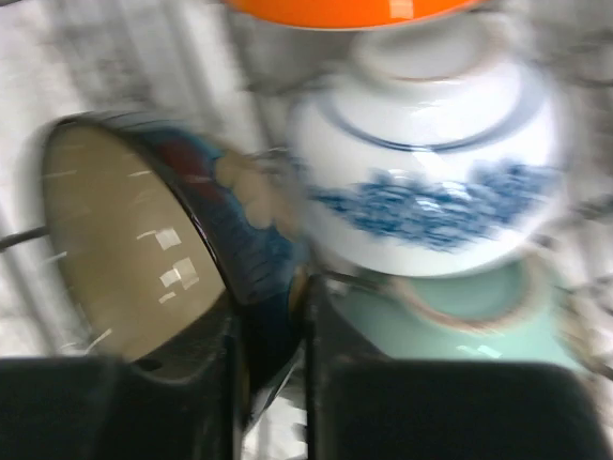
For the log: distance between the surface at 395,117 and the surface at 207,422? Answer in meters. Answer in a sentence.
Measured in 3D, the distance from the surface at 395,117 to the surface at 207,422 is 0.099 m.

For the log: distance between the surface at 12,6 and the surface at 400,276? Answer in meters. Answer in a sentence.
Measured in 3D, the distance from the surface at 12,6 to the surface at 400,276 is 0.254 m.

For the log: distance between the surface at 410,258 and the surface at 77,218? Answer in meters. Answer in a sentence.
Measured in 3D, the distance from the surface at 410,258 to the surface at 77,218 is 0.130 m.

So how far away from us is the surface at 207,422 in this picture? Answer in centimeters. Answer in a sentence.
The distance between the lens and the surface at 207,422 is 7.2 cm.

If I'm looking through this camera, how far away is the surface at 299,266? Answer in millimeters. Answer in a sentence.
From the lens, the surface at 299,266 is about 123 mm away.

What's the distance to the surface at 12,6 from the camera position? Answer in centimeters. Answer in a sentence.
The surface at 12,6 sits 22.6 cm from the camera.

